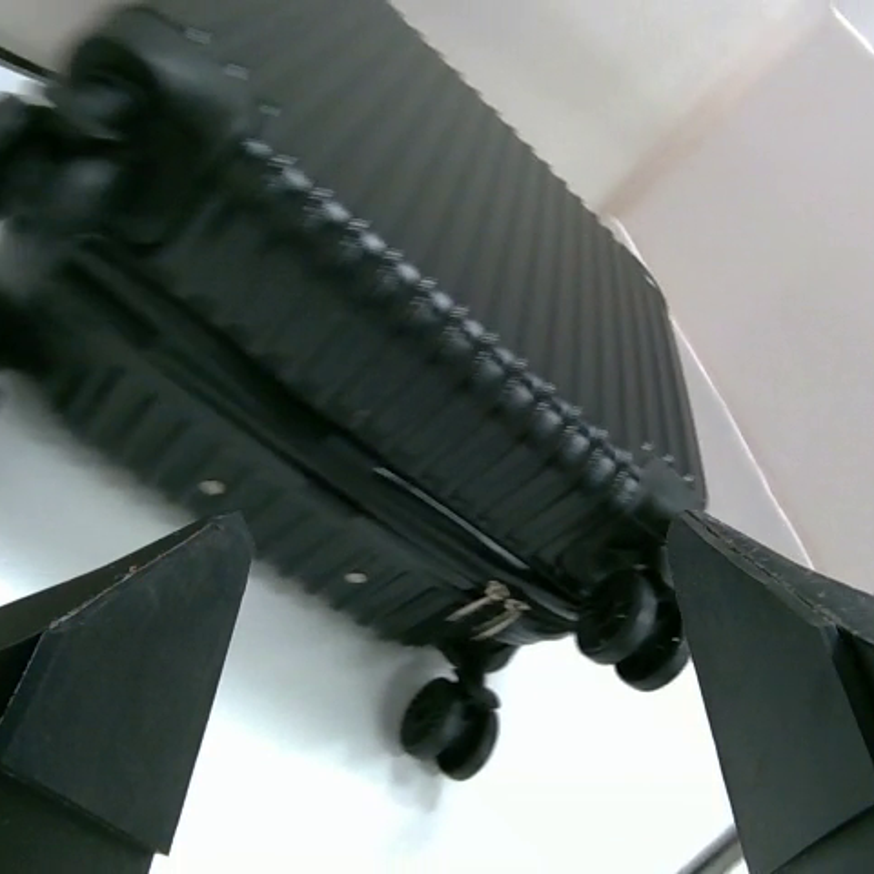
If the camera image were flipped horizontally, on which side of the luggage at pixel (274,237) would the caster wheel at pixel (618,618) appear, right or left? Left.
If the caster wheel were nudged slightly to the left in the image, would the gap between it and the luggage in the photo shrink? Yes.
